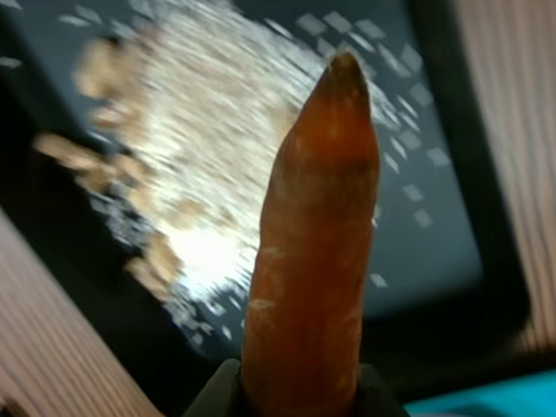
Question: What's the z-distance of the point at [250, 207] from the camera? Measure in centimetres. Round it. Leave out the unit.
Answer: 21

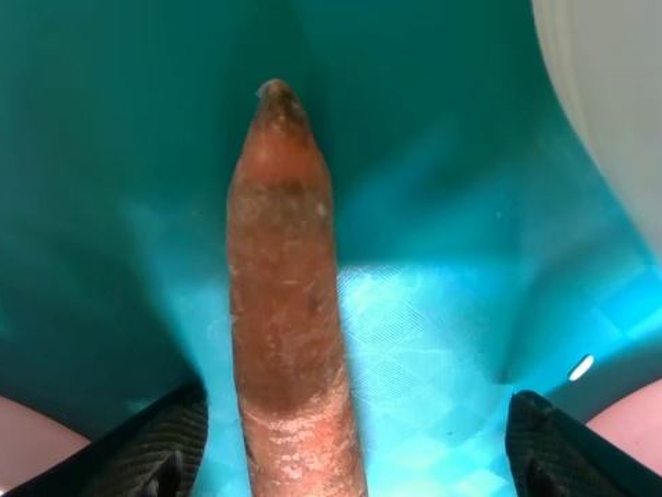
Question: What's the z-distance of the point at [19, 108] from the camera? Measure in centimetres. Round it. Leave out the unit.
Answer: 7

